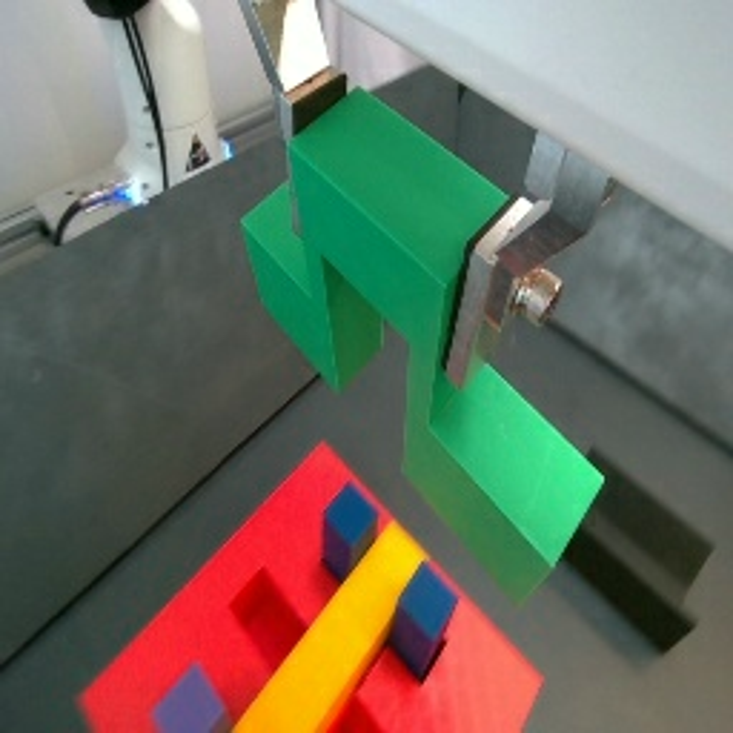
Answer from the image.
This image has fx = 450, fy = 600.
Q1. Of point [588, 207] and point [402, 161], is the latter farther from the camera?
A1. yes

Q2. Of point [545, 439] and point [608, 591], is the latter farther from the camera?
A2. yes

Q3. Of point [27, 608] and point [390, 284], is the latter farther from the camera?
A3. no

Q4. How far apart are point [402, 161] and point [545, 439] in real space, point to point? Measure in meters.
A4. 0.087 m

Q5. Compute the depth of point [50, 479] in camera coordinates. Measure in meters.
A5. 0.378 m

Q6. Distance from point [27, 608] to point [588, 207]? Measure in meters.
A6. 0.455 m

